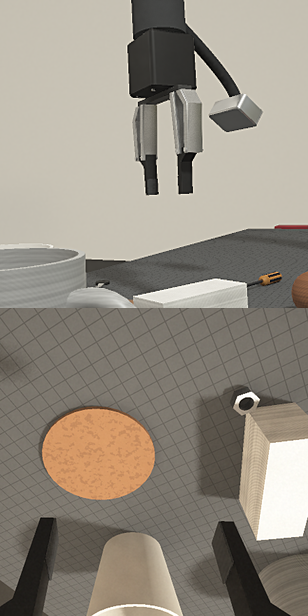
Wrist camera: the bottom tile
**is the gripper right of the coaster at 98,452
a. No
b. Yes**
b. Yes

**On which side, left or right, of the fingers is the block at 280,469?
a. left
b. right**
b. right

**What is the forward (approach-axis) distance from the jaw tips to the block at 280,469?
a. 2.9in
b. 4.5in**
a. 2.9in

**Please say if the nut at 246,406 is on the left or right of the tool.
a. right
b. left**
a. right

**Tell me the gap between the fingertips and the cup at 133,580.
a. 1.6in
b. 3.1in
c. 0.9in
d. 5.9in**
d. 5.9in

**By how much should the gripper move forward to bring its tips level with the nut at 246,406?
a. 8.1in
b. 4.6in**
b. 4.6in

